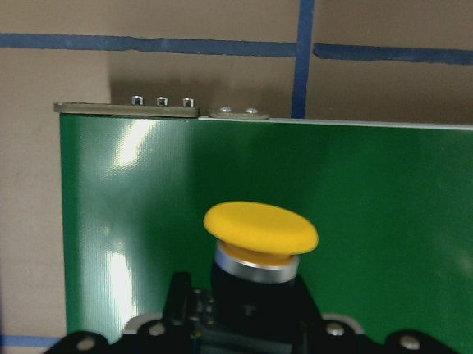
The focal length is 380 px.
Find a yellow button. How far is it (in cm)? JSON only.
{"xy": [251, 226], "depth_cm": 14.0}
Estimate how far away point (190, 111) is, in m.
0.21
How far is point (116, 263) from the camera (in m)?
0.23
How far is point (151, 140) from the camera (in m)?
0.21
